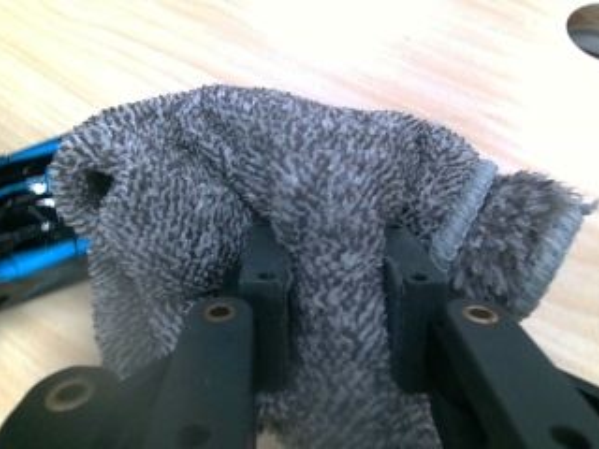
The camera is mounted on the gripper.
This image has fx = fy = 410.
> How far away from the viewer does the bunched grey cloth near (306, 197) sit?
0.077 m
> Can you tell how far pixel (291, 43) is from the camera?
0.234 m
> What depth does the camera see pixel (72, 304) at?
0.173 m
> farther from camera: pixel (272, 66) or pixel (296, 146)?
Pixel (272, 66)
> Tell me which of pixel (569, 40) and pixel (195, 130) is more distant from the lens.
Pixel (569, 40)
